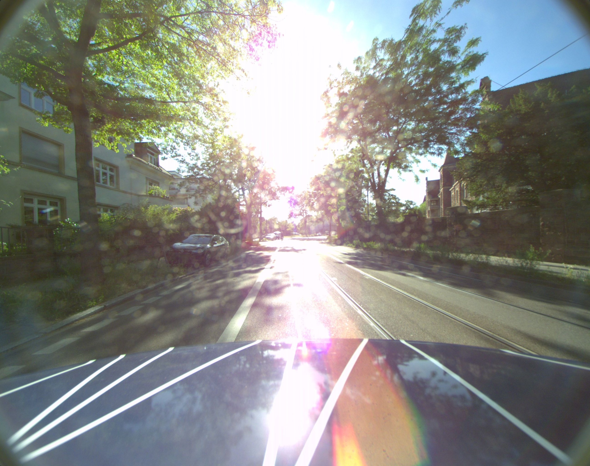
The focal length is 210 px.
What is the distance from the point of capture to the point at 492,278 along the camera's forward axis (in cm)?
689

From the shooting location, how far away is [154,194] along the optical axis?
19531mm

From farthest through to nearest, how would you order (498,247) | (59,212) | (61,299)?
(59,212) > (498,247) > (61,299)

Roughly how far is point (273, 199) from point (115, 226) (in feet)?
94.6

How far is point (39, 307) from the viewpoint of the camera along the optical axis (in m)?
4.13

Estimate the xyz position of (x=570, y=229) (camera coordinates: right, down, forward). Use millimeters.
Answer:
(10035, -200, 7567)

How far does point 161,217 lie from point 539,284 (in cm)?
2276

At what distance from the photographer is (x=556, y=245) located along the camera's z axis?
25.9 ft

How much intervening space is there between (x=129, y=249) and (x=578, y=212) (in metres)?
19.1

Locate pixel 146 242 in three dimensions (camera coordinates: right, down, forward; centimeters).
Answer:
(-921, 45, 1277)

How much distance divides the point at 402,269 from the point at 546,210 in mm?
5835

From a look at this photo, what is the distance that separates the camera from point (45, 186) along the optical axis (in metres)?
11.5

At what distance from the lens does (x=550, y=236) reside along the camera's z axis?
808cm

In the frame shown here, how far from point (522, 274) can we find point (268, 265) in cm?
953

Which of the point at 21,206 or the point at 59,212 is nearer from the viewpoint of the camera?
the point at 21,206

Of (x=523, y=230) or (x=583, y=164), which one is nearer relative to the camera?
(x=523, y=230)

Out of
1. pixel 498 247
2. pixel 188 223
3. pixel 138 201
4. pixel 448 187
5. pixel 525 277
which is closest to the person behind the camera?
pixel 525 277

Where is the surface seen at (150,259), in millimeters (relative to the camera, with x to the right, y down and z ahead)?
(-8720, 1431, 12425)

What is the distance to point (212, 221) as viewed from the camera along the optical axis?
2672 cm

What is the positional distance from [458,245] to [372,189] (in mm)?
6244

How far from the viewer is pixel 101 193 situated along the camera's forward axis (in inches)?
586

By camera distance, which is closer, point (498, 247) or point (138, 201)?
point (498, 247)

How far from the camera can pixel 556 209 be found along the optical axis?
7866mm
